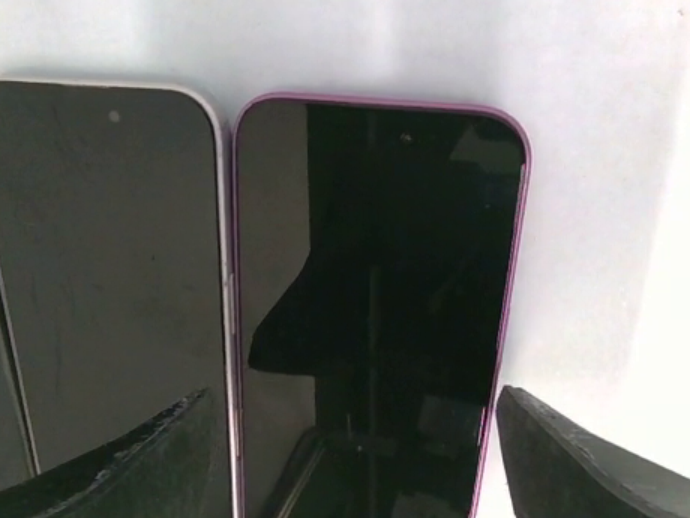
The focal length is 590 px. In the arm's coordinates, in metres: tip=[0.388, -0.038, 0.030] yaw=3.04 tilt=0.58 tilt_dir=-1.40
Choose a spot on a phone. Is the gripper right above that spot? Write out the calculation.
Phone: pixel (377, 210)
Where the gripper would land: (366, 372)
Offset right in the picture ≈ 0.003 m
Offset up in the picture ≈ 0.045 m
Picture right, in the arm's axes = (cos(yaw), sin(yaw)) = (cos(3.04), sin(3.04)) = (-0.995, 0.101)
Picture up, in the arm's axes = (-sin(yaw), cos(yaw)) = (-0.101, -0.995)
Move = offset right * picture right + offset up * picture up = 0.003 * (-0.995, 0.101) + 0.045 * (-0.101, -0.995) = (-0.008, -0.044) m
Goal = tip + move = (0.388, -0.038) + (-0.008, -0.044) = (0.380, -0.082) m
Distance to move = sqrt((-0.008)^2 + (-0.044)^2) = 0.045 m
Lined up (within 0.02 m)? 0.045 >= 0.02, so no
